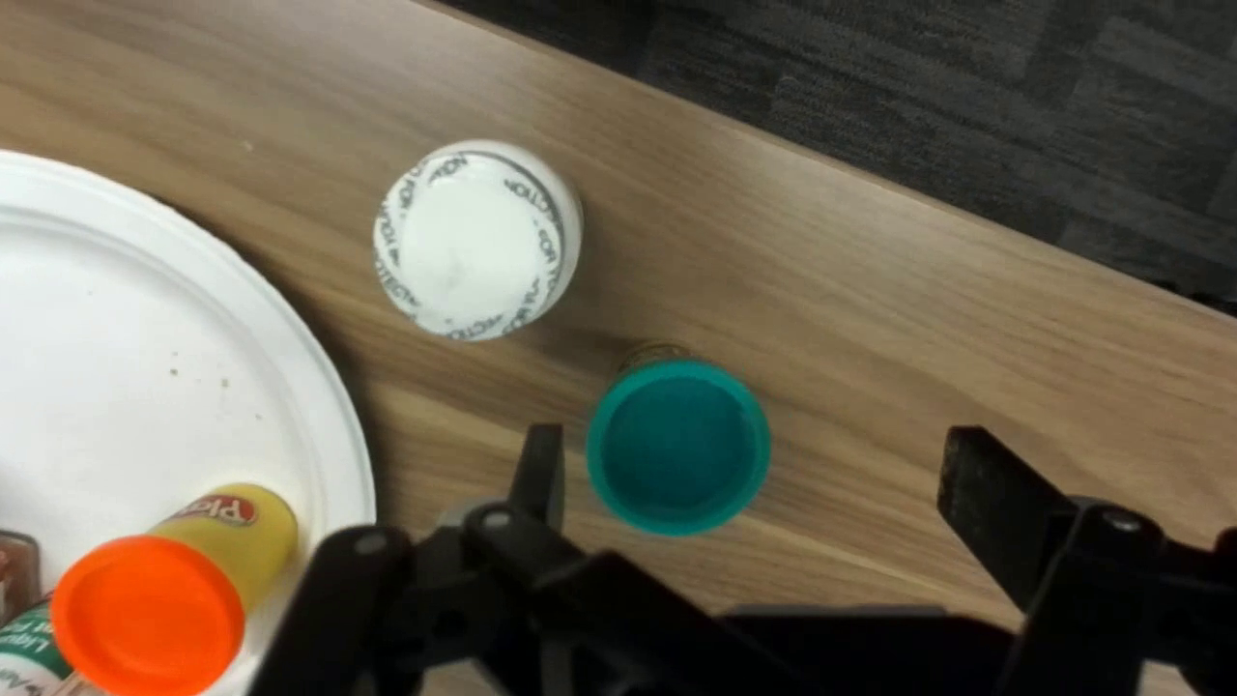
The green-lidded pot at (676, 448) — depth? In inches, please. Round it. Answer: 8 inches.
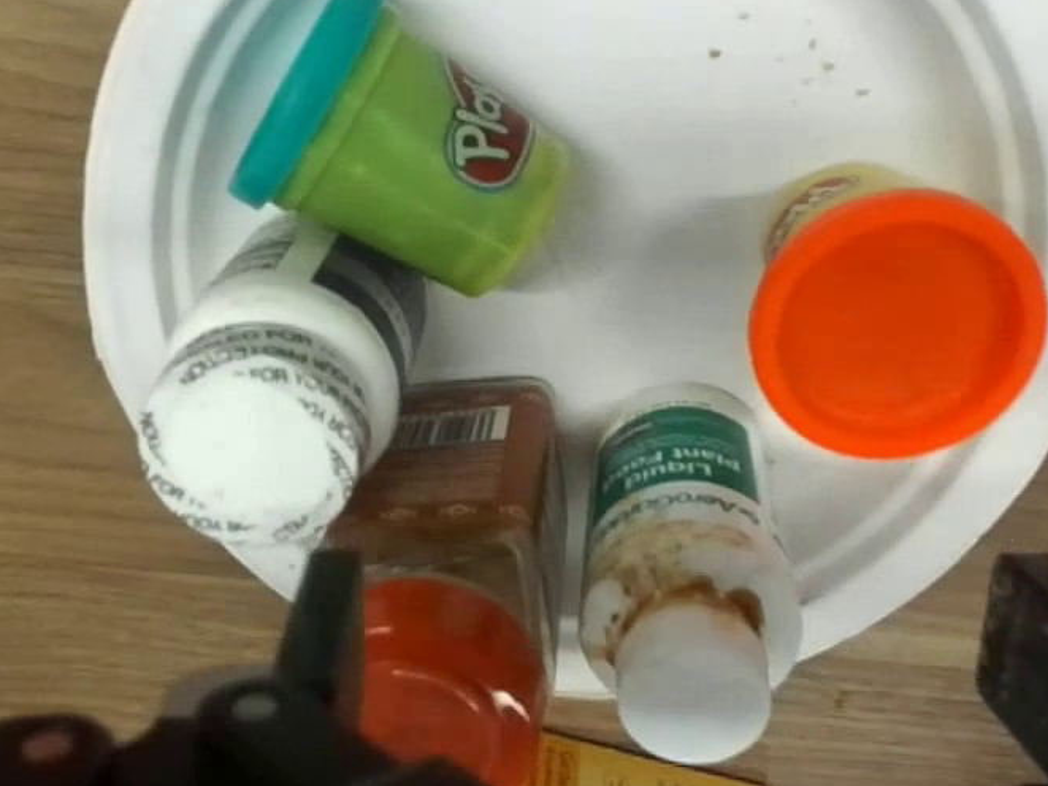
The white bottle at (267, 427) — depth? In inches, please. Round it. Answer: 8 inches.
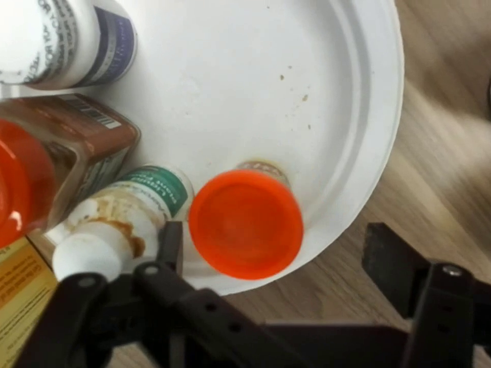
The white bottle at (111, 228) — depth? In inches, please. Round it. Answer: 5 inches.
